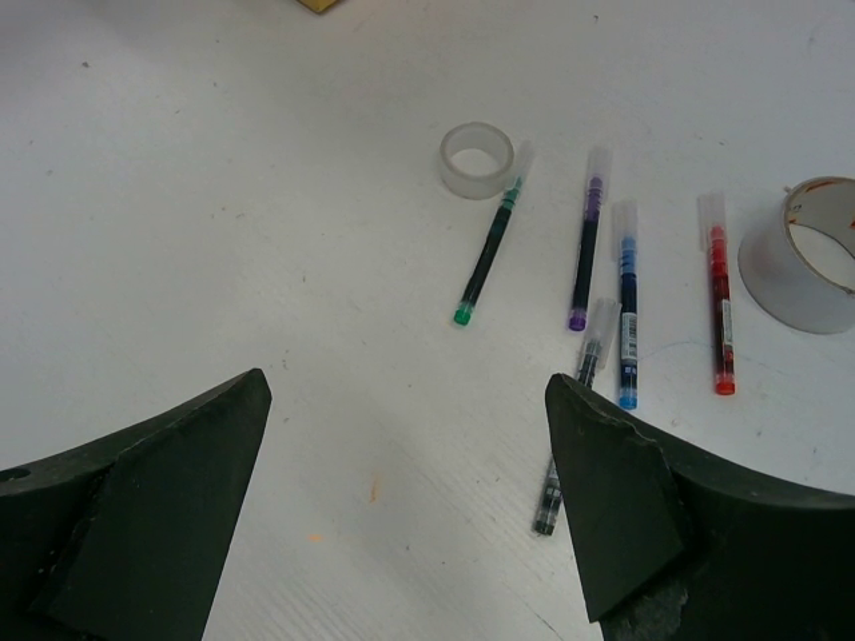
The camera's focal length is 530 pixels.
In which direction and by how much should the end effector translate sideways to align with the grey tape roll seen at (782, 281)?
Right 8.4 inches.
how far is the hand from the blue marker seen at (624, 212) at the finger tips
Roughly 10.3 inches.
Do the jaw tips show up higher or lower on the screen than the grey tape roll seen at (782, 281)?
Lower.
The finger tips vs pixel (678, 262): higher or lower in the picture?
Lower.
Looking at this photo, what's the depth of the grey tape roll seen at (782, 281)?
Roughly 11.9 inches.
